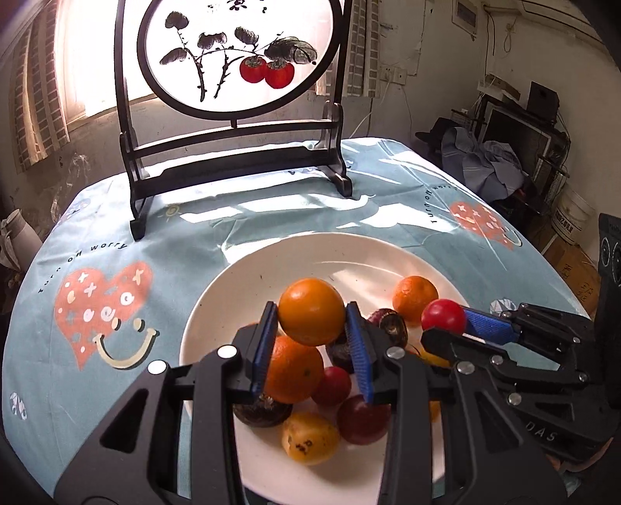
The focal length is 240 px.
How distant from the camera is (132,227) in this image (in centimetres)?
27.5

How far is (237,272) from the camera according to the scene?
0.214m

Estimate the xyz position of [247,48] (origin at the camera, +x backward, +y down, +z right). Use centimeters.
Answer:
(-24.1, -27.7, -8.8)

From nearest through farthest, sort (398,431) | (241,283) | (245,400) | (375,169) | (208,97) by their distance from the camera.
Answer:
(398,431) < (245,400) < (241,283) < (208,97) < (375,169)

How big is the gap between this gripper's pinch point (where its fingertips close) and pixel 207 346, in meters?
0.100

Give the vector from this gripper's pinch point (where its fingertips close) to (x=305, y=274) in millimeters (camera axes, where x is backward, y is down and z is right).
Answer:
(-115, -6, -5)

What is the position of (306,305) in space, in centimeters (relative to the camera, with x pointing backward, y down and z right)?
(-11.0, 2.7, -0.2)

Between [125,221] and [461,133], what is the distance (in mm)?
1277

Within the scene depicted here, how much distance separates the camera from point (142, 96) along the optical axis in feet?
1.935

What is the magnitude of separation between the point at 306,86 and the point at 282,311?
32.2 centimetres

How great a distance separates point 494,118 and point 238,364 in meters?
1.650

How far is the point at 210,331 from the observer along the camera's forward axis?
0.175 m

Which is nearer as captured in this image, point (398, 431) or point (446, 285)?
point (398, 431)

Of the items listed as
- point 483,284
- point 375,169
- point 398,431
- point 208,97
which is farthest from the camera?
point 375,169

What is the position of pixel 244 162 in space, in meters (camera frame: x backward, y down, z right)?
(-0.363, -0.136, -0.108)

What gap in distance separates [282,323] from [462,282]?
0.791 feet

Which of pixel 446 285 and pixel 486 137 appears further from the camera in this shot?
pixel 486 137

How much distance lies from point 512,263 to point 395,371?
0.353 m

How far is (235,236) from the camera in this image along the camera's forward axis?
289mm

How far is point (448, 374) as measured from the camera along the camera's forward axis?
0.216 feet

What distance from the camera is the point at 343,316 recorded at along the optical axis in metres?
0.116

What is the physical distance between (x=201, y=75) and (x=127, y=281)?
29.5 centimetres

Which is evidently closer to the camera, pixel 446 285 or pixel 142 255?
pixel 446 285

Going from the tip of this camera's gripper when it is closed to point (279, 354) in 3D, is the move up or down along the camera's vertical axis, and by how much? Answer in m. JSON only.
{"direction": "down", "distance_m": 0.028}

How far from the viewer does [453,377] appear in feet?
0.201

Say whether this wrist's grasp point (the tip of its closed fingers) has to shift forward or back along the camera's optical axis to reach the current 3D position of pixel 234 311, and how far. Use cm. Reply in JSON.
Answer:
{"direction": "forward", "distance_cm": 7.0}

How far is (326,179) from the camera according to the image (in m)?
0.427
